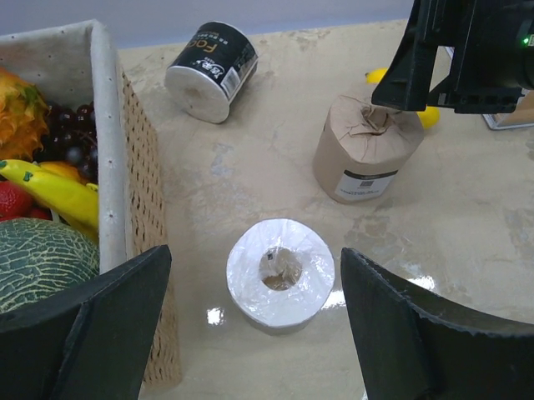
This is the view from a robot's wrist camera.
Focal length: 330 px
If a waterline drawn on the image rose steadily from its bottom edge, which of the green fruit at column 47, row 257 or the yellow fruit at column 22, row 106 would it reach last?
The yellow fruit.
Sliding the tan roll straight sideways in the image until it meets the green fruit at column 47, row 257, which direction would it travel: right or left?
Left.
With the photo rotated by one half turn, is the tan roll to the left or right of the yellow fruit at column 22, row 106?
Left.
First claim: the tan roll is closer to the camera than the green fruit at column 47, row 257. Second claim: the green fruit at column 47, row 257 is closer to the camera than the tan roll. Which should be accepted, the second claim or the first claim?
The second claim.
